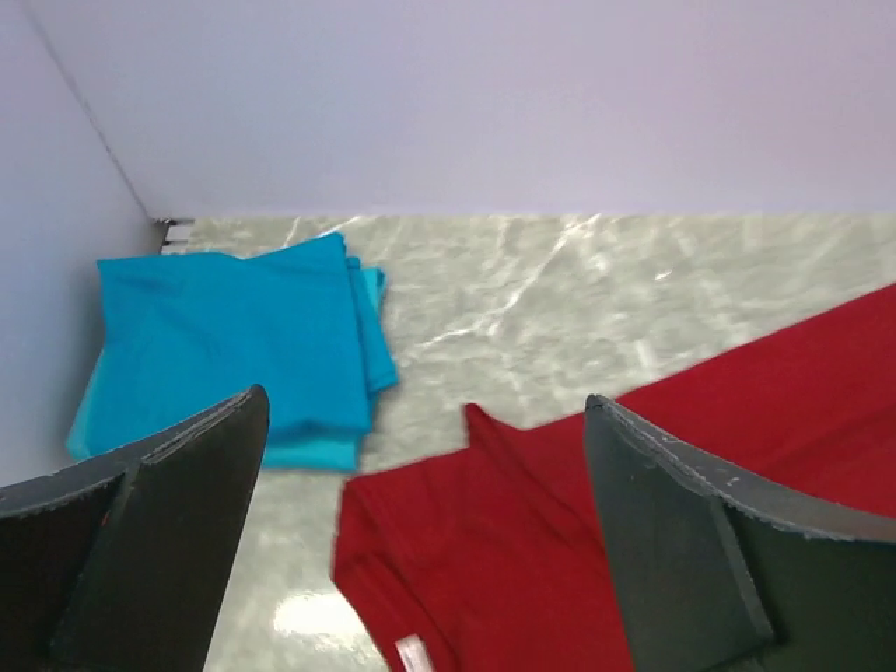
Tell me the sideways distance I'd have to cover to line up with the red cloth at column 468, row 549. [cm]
In the left-right direction, the red cloth is displaced from the claw by 2 cm right.
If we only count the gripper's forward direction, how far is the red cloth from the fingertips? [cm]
Measured along the approach axis, the fingertips are short of the red cloth by 6 cm.
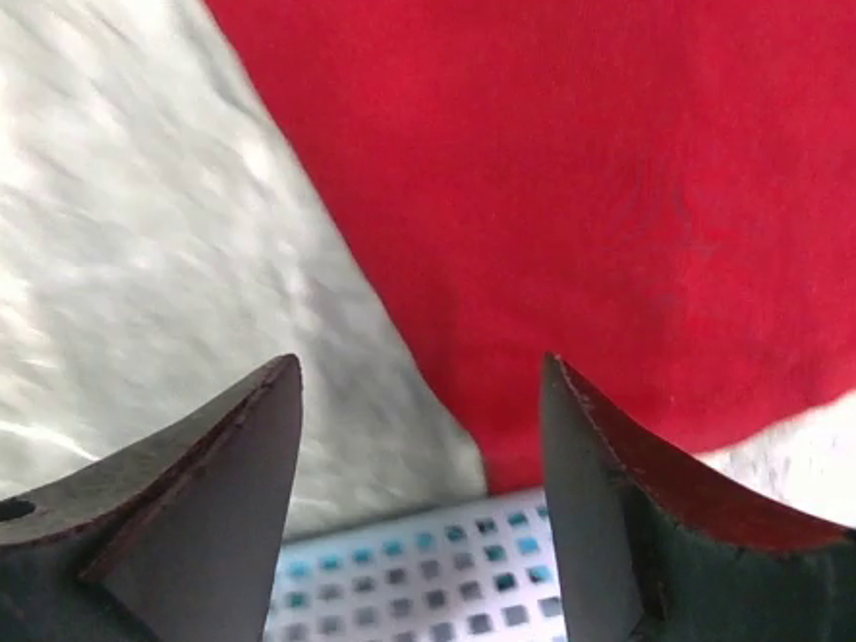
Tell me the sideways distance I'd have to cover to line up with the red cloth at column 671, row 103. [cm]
In the left-right direction, the red cloth is displaced from the claw by 6 cm right.
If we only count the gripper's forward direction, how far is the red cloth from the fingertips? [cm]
Measured along the approach axis, the fingertips are short of the red cloth by 8 cm.
